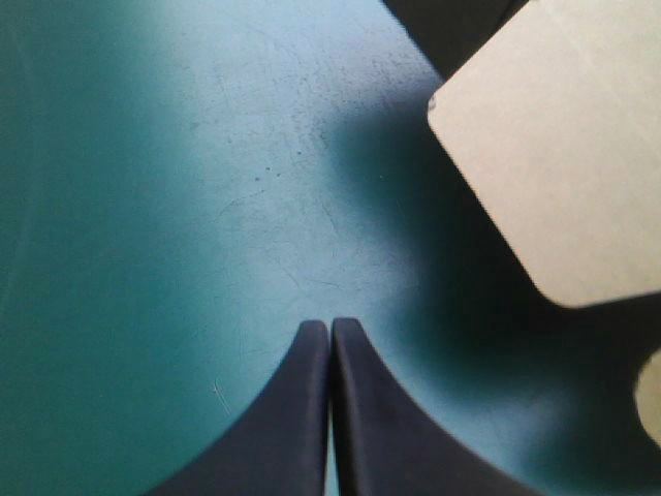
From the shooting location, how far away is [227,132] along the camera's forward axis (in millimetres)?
420

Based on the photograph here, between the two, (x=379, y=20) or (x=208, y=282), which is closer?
(x=208, y=282)

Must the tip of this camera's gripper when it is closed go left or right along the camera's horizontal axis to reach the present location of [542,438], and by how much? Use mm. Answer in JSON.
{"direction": "right", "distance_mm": 120}

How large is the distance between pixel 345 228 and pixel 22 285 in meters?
0.216

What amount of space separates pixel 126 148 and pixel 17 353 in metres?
0.171

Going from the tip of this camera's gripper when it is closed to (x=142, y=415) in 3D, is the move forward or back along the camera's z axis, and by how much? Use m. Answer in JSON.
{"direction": "forward", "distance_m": 0.168}

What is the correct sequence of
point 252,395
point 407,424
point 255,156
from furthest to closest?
point 255,156, point 252,395, point 407,424

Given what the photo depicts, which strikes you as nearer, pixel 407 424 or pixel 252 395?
pixel 407 424

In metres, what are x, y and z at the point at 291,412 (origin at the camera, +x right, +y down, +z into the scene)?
(-0.005, 0.029, 0.078)

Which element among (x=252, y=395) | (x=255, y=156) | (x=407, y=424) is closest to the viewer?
(x=407, y=424)

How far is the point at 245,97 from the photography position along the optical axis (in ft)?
1.455

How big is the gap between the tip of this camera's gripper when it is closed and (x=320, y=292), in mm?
219

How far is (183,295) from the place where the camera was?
1.093ft

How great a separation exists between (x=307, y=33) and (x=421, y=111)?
145 mm

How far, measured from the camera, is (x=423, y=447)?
6.8 cm

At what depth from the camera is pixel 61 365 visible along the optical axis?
0.993 feet

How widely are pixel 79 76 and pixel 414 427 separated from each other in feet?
1.529

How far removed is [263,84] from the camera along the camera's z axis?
1.493 ft

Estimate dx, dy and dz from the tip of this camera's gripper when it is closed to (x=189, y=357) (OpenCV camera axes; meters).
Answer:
(-0.084, 0.050, 0.189)

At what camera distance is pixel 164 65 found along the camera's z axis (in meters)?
0.460

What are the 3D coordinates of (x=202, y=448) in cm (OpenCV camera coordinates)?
(-6.7, 12.3, 27.9)

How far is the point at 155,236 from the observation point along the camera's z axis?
14.14 inches

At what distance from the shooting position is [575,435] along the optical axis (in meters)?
0.291

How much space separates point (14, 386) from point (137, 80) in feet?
0.882

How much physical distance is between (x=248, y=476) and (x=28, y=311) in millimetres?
315

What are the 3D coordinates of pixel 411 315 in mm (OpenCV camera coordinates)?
(55, 61, 332)
